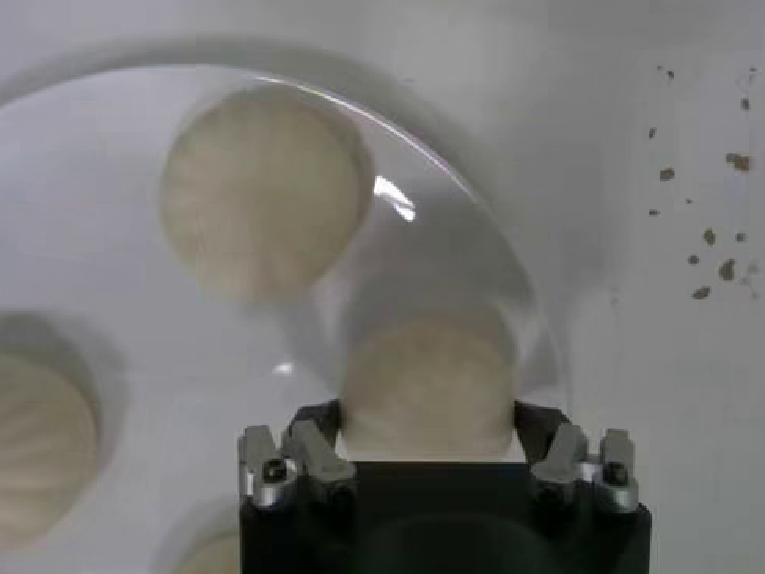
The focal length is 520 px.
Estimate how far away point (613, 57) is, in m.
0.254
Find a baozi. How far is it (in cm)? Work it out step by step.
Location: (429, 386)
Endpoints: (343, 382), (514, 382)
Size in the image = 514 − 343 = 171 px
Actual size ≈ 7.7 cm
Depth = focal length × actual size ÷ size in the image = 520 × 7.7 ÷ 171 = 23.4 cm
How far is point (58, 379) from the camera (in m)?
0.212
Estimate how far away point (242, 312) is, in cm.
23.9
